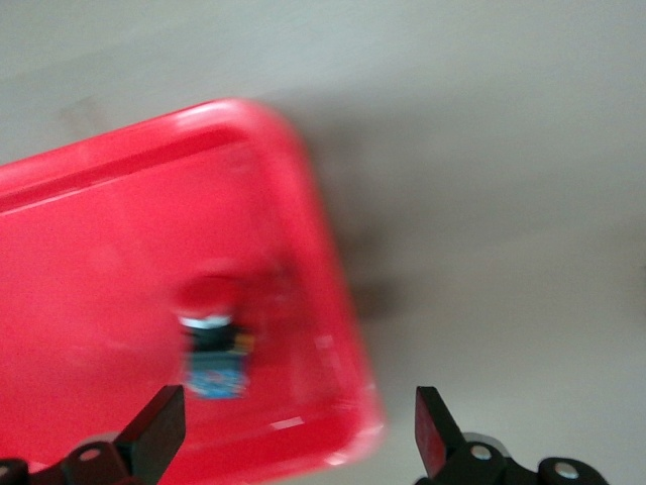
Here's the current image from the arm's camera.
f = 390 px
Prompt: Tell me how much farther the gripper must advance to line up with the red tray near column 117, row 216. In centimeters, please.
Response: 9.7

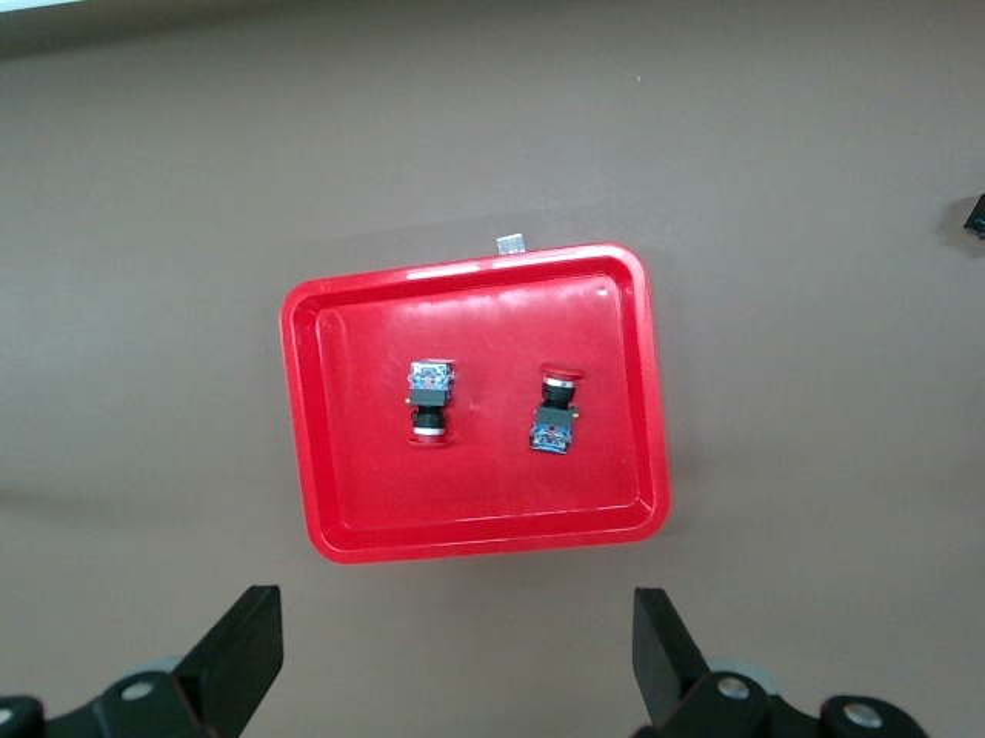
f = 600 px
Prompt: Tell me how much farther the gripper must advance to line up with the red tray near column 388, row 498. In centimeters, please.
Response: 41.5

